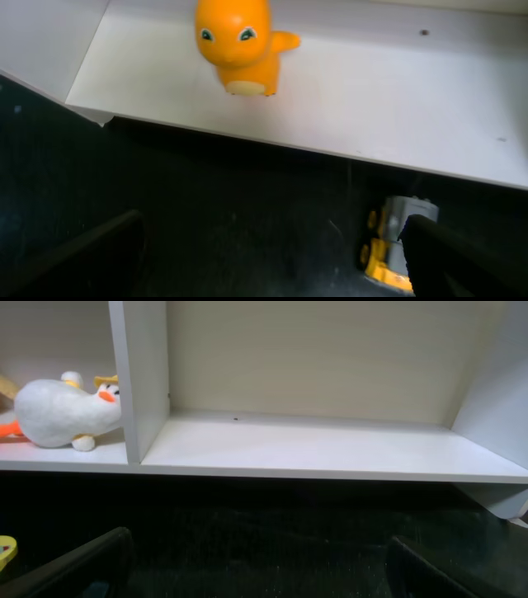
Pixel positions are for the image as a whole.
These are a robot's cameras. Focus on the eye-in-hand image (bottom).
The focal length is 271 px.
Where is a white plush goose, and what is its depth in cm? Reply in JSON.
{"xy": [62, 412], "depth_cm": 28.6}
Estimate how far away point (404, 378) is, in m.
0.491
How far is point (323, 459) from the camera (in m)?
0.353
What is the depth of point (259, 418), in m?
0.472
